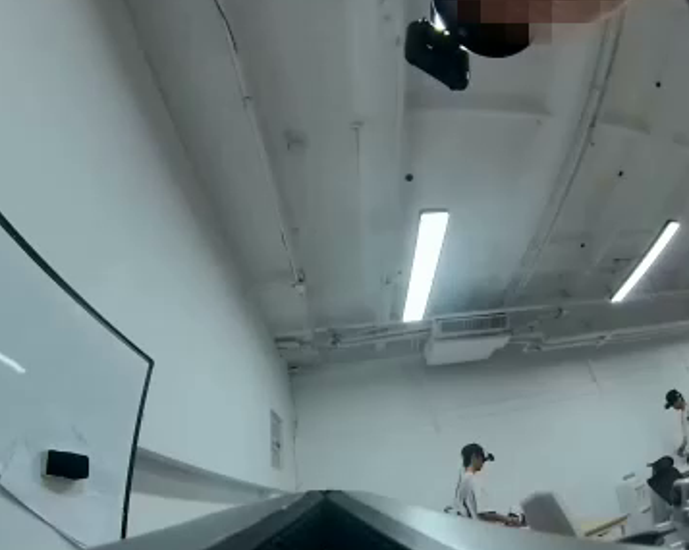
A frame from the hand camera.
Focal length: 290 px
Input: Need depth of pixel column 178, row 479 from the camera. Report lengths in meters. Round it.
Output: 1.13 m
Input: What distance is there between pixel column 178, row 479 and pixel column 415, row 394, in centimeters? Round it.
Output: 304 cm
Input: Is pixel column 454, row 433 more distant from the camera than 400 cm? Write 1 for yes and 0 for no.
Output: 0
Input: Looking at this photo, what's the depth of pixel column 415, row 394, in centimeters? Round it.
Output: 350 cm
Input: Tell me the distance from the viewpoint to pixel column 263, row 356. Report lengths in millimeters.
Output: 2761 mm
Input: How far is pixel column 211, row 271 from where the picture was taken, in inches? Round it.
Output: 78 in
